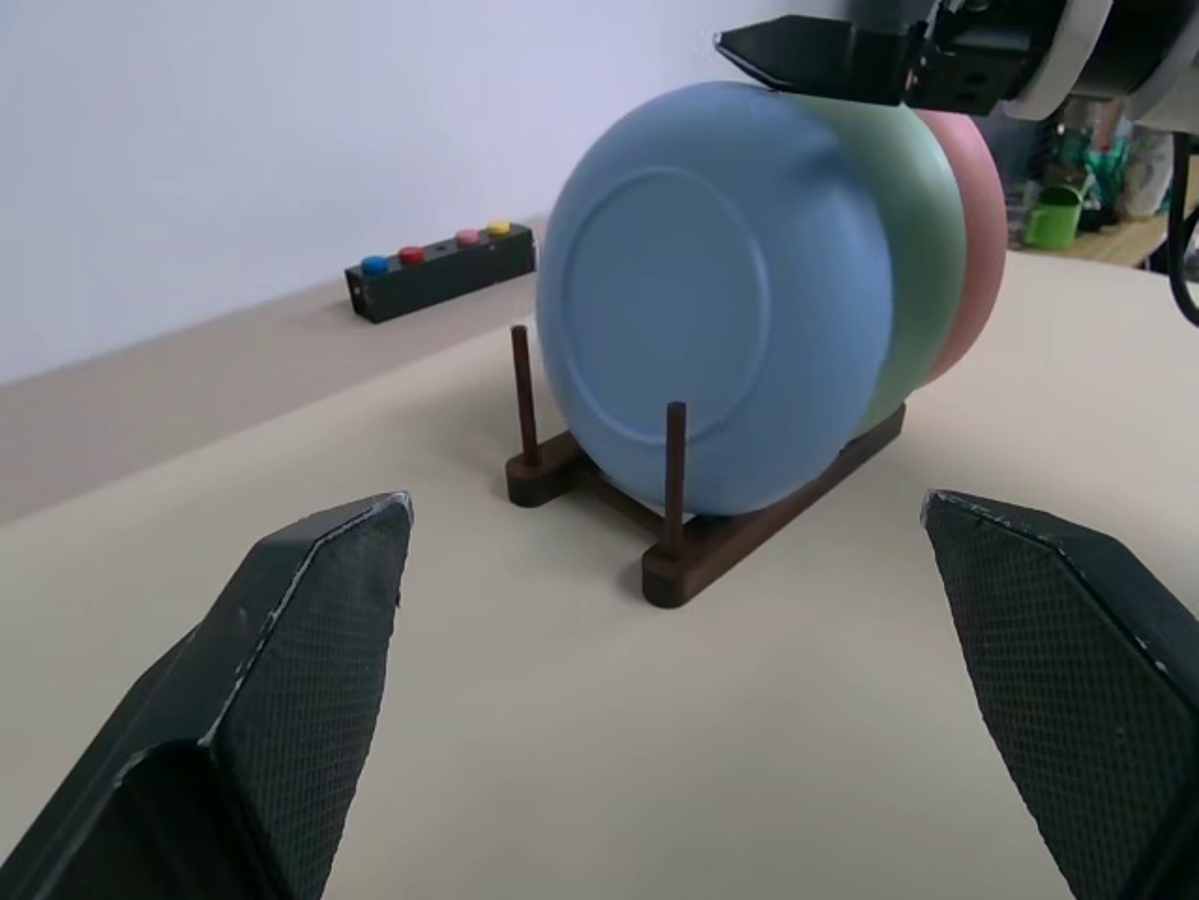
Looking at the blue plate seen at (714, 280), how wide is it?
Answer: approx. 0.146 m
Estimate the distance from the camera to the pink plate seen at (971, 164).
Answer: approx. 0.295 m
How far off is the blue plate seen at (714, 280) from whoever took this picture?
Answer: approx. 0.270 m
